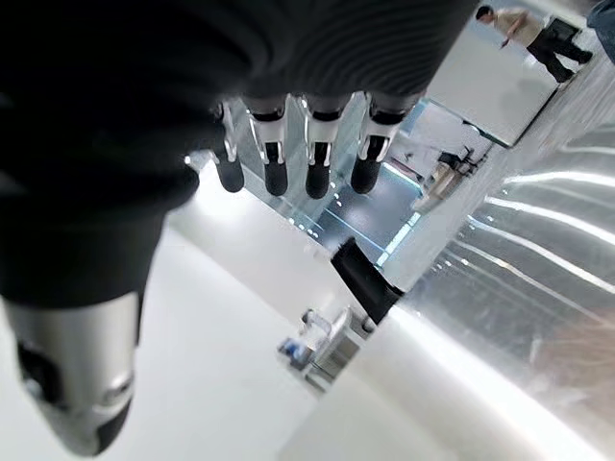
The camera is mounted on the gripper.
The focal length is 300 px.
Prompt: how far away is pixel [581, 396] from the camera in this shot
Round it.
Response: 8 inches.

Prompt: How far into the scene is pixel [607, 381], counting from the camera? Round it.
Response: 8 inches.

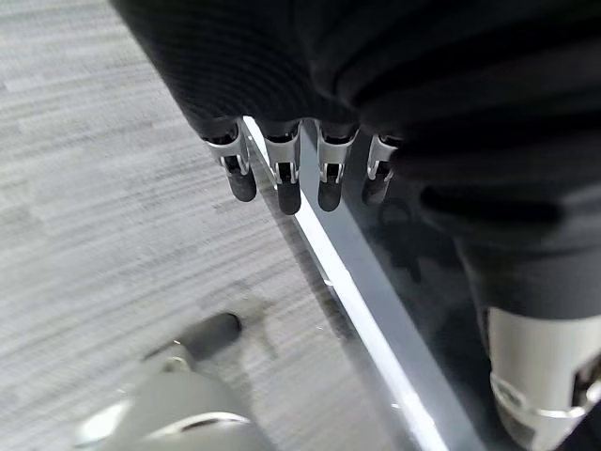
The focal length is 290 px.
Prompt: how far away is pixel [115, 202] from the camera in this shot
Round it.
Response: 22 inches.

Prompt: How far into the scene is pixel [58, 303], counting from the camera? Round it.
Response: 20 inches.

